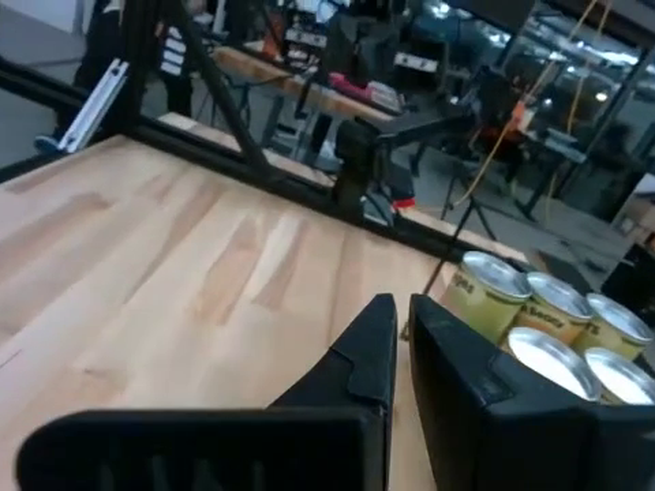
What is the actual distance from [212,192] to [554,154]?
4.569 m

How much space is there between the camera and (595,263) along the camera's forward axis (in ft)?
13.117

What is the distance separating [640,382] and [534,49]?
4860 mm

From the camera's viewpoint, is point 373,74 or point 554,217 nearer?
point 373,74

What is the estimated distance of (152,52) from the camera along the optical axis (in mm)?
650

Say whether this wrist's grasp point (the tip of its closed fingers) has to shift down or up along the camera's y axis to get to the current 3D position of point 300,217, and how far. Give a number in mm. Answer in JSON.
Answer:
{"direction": "up", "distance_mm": 61}

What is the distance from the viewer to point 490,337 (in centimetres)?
40.3

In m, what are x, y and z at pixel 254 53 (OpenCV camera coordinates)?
(-0.272, -0.728, 1.711)

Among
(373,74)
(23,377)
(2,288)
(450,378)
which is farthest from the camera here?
(373,74)

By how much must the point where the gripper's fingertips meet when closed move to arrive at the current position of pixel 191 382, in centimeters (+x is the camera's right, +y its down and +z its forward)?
(-12.5, 8.8, 24.8)

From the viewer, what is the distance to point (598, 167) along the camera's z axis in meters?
4.491

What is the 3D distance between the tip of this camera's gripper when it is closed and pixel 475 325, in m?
0.311

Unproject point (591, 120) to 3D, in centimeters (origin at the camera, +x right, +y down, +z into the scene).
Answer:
(270.9, -128.2, 430.8)

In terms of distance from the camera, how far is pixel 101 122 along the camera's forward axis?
0.678 meters

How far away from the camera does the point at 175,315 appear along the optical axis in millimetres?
414

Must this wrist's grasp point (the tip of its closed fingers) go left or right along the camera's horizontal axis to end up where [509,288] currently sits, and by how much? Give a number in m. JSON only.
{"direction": "right", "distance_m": 0.142}

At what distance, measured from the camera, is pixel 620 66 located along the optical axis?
4.108 metres

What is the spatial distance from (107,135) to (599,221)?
5.172 meters

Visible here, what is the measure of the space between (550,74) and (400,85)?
455.5 cm

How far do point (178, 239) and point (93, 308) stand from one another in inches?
5.79

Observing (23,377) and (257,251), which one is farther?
(257,251)

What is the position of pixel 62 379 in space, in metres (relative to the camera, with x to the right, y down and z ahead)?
(-0.184, 0.094, 0.323)

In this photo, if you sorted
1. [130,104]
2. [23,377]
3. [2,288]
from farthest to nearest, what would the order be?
[130,104]
[2,288]
[23,377]

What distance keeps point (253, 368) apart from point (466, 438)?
1.131 feet

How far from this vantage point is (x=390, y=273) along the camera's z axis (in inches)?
24.80

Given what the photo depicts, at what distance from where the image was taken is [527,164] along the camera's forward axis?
4590 millimetres

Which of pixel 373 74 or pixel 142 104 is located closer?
pixel 373 74
